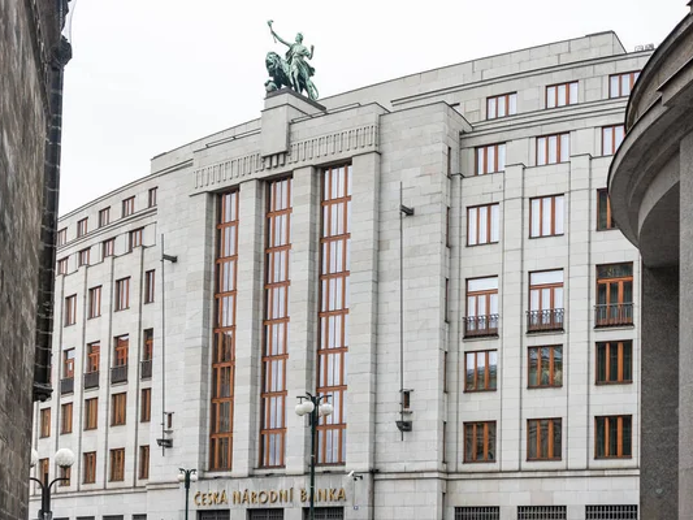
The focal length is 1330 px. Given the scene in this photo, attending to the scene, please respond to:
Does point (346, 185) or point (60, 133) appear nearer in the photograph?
point (60, 133)

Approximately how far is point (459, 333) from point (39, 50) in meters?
33.6

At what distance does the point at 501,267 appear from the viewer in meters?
56.8

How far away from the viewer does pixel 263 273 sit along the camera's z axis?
6360 cm

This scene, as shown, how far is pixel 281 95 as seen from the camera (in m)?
65.1

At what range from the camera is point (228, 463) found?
63.4 metres

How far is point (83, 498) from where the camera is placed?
74.4 meters

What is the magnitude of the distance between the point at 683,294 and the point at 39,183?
18.3 m

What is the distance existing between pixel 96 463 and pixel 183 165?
1737 centimetres

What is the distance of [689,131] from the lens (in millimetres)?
14883

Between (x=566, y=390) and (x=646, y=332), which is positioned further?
(x=566, y=390)

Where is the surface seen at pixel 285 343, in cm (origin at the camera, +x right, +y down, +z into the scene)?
(-285, 391, 6209)

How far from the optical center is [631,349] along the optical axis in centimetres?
5291

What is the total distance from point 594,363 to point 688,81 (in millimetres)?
40755

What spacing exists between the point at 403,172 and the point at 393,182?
2.23ft

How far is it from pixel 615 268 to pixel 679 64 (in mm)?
39458

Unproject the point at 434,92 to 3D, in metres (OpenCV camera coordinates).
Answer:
(4.35, -8.22, 65.40)

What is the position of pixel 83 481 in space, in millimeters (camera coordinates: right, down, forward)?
(-14791, 12485, 75001)

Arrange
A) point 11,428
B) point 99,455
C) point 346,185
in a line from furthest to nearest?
1. point 99,455
2. point 346,185
3. point 11,428

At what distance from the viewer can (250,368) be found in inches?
2466

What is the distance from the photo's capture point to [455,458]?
186 feet

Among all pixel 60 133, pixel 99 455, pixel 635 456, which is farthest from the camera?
pixel 99 455

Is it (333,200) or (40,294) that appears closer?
(40,294)
